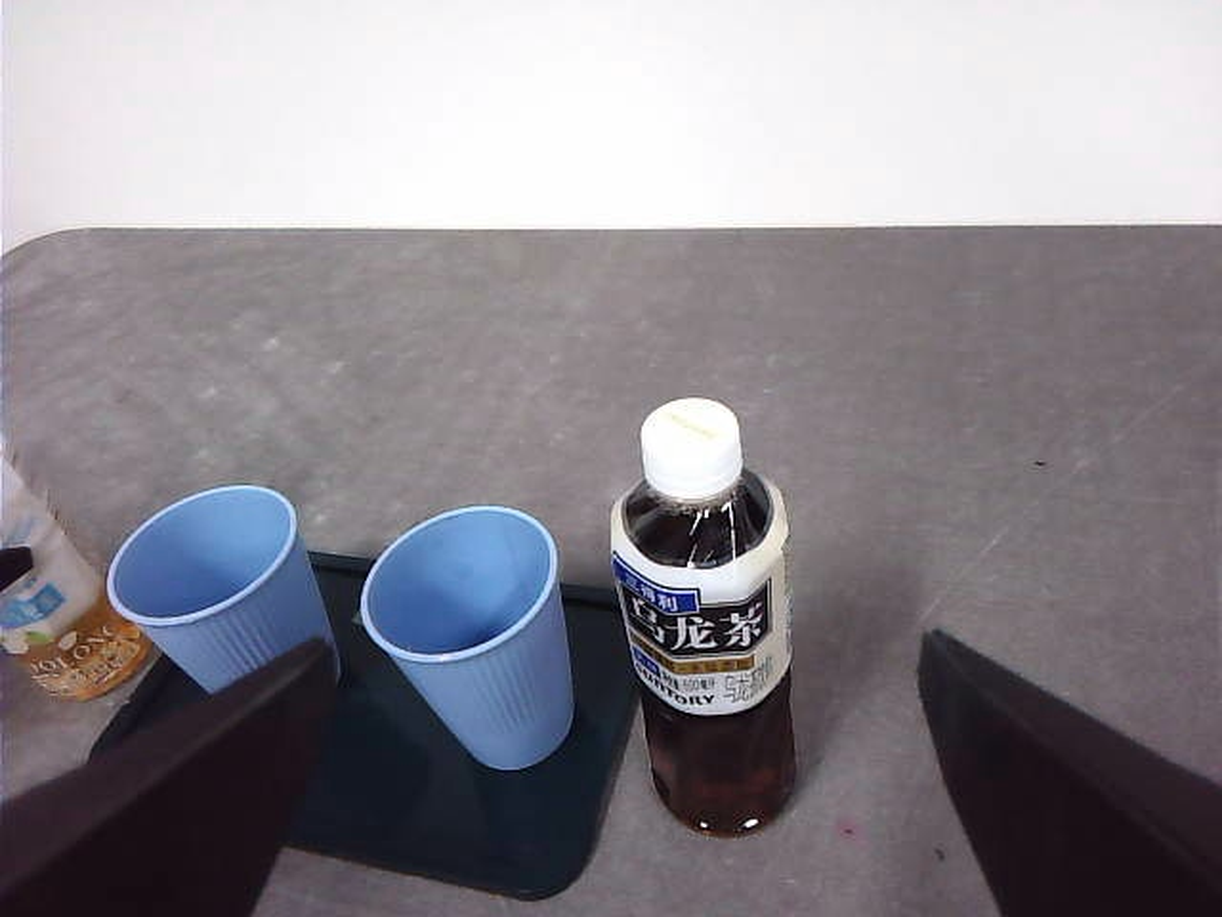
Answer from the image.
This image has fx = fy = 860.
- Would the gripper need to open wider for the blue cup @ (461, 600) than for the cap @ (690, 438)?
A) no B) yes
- B)
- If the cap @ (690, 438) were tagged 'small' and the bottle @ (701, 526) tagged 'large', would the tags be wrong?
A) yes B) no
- B)
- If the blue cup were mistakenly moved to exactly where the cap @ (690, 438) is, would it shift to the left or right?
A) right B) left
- A)
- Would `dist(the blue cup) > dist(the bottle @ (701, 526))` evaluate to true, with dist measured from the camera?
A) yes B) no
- A)
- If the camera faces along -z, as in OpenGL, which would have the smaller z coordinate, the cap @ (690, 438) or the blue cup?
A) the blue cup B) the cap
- A)
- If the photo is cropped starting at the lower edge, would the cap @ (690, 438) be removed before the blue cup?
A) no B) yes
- A)
